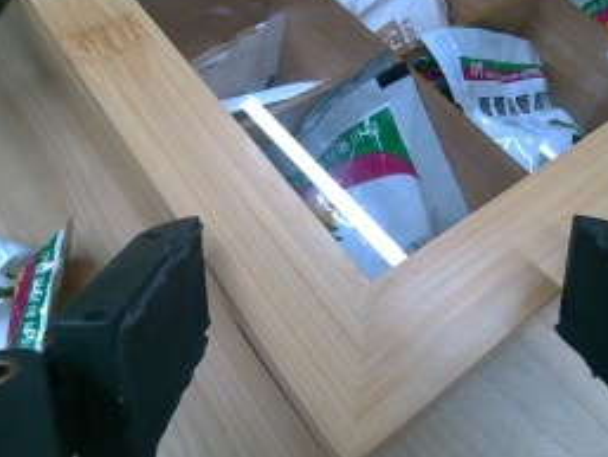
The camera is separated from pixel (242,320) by 8.4 cm.
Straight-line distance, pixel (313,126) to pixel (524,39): 9.9 cm.
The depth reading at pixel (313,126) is 13.7 cm.
